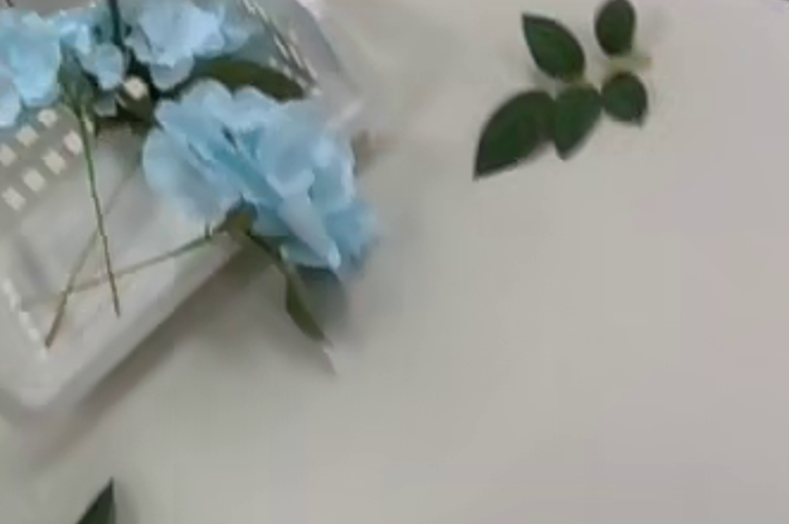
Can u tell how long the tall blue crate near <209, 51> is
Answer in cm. I can't find the tall blue crate in this picture.
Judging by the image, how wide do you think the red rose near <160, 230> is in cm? I'd need a view that shows the red rose, and this one doesn't.
